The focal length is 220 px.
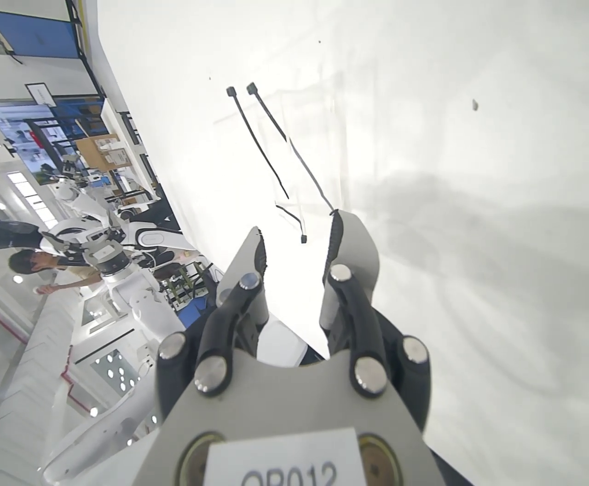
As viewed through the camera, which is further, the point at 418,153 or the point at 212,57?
the point at 212,57

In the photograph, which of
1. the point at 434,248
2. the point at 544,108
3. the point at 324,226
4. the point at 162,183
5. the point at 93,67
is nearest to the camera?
the point at 544,108

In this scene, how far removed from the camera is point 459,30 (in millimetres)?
82

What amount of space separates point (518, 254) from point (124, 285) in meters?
0.718

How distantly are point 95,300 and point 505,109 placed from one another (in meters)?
6.472

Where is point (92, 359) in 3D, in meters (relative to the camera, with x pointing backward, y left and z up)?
(-4.049, 4.152, -2.580)

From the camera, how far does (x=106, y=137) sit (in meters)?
1.428

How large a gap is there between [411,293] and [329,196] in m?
0.092

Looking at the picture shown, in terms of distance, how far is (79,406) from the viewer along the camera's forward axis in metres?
3.757

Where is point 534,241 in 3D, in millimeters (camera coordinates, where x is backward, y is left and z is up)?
(-90, -102, -5)

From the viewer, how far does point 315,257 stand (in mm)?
211

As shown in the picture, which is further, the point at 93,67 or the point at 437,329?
the point at 93,67

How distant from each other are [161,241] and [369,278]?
2.140 meters

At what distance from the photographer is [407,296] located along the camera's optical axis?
14.9 cm

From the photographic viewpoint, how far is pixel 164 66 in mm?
290

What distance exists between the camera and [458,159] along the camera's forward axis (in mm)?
98

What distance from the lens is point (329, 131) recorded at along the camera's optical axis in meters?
0.142

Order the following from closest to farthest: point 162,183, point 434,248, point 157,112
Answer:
1. point 434,248
2. point 157,112
3. point 162,183

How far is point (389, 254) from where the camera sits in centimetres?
14.6

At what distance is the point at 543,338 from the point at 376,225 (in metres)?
0.097

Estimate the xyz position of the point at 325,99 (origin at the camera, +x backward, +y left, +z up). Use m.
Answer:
(-0.135, -0.017, 0.086)

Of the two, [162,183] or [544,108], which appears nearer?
[544,108]

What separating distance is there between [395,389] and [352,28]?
0.159 metres
